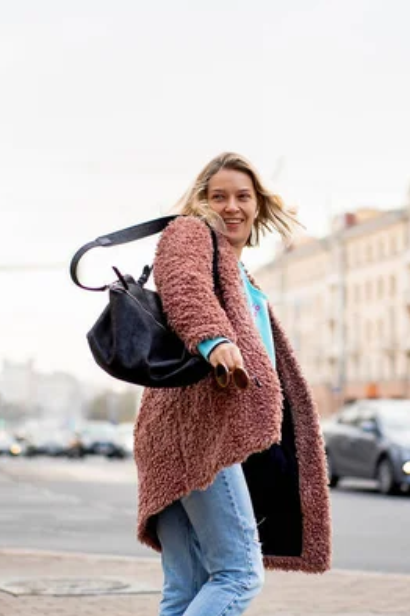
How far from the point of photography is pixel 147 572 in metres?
9.68

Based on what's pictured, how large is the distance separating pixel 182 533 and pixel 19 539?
8.66 m

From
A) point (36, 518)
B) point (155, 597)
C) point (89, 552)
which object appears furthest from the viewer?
point (36, 518)

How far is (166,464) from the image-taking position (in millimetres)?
4148

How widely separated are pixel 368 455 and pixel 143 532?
1791 cm

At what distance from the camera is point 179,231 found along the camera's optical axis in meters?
4.20

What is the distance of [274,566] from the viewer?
444 centimetres

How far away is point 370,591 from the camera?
8.81 m

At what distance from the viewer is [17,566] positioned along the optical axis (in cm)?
993

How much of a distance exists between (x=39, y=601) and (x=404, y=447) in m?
13.6

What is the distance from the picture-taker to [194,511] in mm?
4152

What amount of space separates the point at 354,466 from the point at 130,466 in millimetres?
16334

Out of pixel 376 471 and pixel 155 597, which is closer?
pixel 155 597

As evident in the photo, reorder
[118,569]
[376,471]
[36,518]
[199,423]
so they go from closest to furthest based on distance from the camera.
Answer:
[199,423], [118,569], [36,518], [376,471]

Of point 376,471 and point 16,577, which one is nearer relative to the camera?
point 16,577

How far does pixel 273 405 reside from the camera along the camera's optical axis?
4099mm

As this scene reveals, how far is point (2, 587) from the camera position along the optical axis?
28.1 ft

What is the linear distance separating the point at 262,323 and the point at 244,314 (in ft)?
0.77

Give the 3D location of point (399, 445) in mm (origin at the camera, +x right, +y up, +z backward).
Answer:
(2829, -2000, -21184)

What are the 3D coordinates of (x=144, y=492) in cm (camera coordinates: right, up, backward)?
(-18, -54, -426)

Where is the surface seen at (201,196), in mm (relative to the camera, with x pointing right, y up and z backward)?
(-12, 340, -4491)

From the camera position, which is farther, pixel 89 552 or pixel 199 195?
pixel 89 552

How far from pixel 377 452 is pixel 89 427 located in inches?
1592
